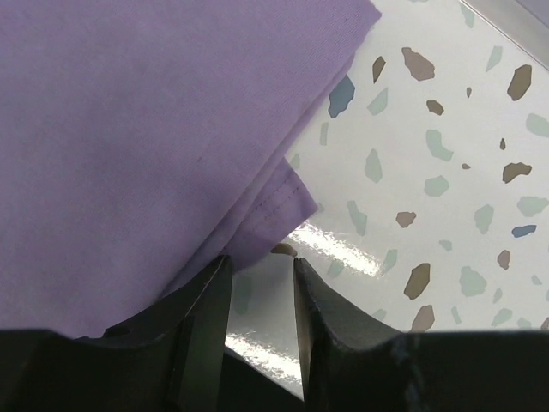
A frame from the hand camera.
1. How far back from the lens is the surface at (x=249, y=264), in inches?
Roughly 6.1 inches
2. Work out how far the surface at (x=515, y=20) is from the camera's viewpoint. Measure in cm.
Roughly 17.4 centimeters
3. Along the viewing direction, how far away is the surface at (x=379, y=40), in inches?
Roughly 6.2 inches
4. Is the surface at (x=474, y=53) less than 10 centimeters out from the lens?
No
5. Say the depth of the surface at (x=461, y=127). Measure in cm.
Roughly 17.1 centimeters
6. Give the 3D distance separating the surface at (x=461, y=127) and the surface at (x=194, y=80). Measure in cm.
Roughly 13.4 centimeters
